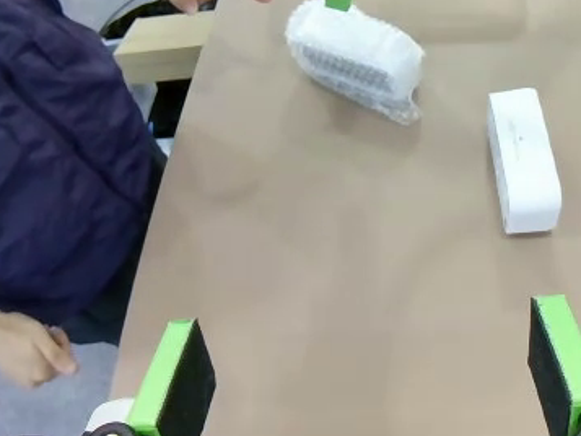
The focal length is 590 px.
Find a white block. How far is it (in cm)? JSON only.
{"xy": [524, 163], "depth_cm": 51.8}
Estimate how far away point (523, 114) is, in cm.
54.8
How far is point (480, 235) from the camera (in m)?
0.562
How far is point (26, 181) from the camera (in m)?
0.540
